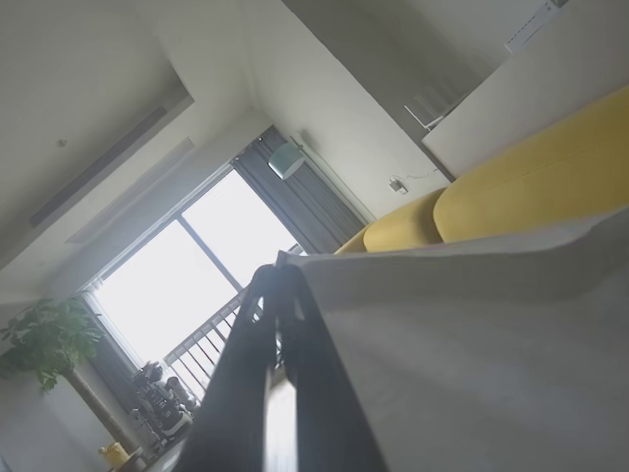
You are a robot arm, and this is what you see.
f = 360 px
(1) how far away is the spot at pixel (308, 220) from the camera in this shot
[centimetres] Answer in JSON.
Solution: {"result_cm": 382.3}
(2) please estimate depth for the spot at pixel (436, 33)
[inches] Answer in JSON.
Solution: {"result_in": 66.0}
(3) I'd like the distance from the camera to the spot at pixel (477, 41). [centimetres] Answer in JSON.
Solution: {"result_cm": 153.2}
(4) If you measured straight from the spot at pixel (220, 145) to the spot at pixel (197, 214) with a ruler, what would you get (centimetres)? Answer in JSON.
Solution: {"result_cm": 80.9}
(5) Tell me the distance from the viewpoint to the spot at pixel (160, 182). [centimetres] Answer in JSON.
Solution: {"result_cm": 364.7}
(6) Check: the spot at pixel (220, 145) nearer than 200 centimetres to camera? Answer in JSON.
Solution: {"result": false}
